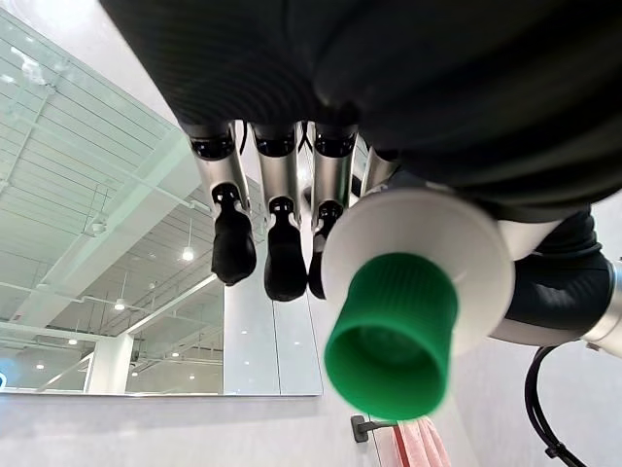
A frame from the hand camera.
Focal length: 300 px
| closest between the point at <115, 427> and the point at <601, 276> | the point at <601, 276> |
| measured depth of the point at <67, 390> | 36.6cm |
| distance from camera to the point at <138, 418> | 40.8cm |
| the point at <226, 70> camera depth | 6.3cm |
